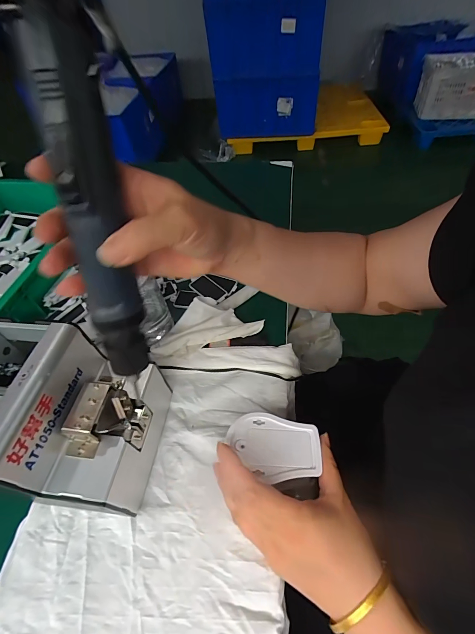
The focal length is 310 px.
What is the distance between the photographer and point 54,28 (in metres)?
0.159

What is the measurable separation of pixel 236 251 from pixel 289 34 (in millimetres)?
2136

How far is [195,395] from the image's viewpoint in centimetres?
38.1

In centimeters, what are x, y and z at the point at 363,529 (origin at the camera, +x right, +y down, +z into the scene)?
(10.0, 16.6, 25.3)

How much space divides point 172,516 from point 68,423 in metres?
0.137

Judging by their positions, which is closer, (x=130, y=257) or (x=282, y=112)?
(x=130, y=257)

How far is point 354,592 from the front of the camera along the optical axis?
9.03 inches

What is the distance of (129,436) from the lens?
29.0cm

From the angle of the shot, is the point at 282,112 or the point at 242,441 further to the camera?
the point at 282,112

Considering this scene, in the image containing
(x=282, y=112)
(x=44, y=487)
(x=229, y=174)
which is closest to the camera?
(x=44, y=487)

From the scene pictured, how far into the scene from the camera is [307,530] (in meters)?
0.241

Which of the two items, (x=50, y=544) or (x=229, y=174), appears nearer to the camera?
(x=50, y=544)

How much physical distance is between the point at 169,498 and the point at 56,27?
1.242 ft

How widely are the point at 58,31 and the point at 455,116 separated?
259.4cm

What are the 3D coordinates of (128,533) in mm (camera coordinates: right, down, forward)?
(-102, 204, 311)

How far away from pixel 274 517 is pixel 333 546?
0.154 ft

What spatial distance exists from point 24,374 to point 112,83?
215.1 cm

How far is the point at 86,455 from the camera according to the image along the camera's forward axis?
27.6 cm

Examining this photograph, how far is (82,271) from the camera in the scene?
0.750 feet

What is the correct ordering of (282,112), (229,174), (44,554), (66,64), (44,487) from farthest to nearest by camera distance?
1. (282,112)
2. (229,174)
3. (44,554)
4. (44,487)
5. (66,64)

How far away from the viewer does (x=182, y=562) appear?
29.3 centimetres

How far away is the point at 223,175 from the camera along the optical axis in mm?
799

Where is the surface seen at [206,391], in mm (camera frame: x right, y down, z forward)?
(-37, 89, 384)
